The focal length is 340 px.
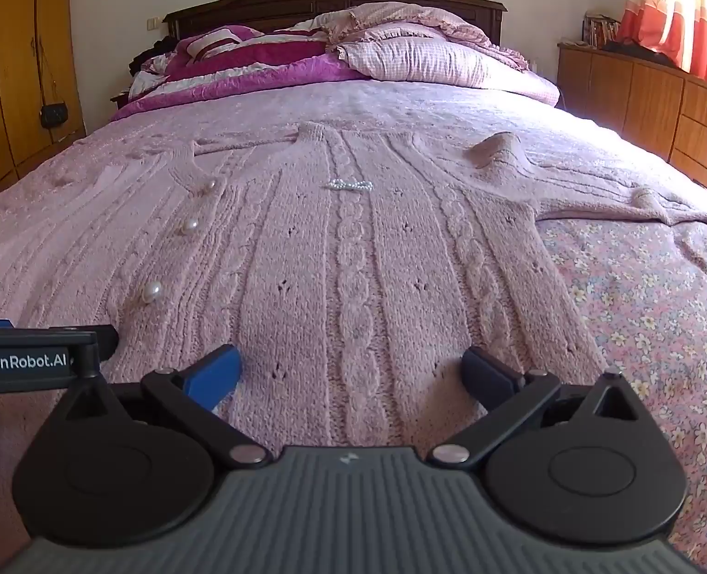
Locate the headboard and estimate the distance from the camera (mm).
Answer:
(277,1), 1439 mm

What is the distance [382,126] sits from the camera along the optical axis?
46.4 cm

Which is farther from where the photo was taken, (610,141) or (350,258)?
(610,141)

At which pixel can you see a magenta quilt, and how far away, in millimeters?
(241, 82), 1025 millimeters

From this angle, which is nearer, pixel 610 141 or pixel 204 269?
pixel 204 269

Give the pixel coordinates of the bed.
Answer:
[650,315]

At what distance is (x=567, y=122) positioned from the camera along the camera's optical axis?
670mm

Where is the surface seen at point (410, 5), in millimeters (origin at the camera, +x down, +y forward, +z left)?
(-1261, 1150, -262)

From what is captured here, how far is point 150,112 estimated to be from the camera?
1018mm

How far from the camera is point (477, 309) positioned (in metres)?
0.168

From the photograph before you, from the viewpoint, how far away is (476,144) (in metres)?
0.374

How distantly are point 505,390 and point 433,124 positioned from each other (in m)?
0.498

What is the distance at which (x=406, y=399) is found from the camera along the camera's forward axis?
0.434 feet

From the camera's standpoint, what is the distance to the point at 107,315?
6.20 inches

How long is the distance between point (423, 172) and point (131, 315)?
262mm

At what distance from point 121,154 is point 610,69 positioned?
86.70 inches

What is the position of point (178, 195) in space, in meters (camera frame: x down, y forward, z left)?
(-0.080, 0.273, 0.157)

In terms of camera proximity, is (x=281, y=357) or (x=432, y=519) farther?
(x=281, y=357)

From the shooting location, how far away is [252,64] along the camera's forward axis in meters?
1.275

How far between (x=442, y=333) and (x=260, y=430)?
92 mm
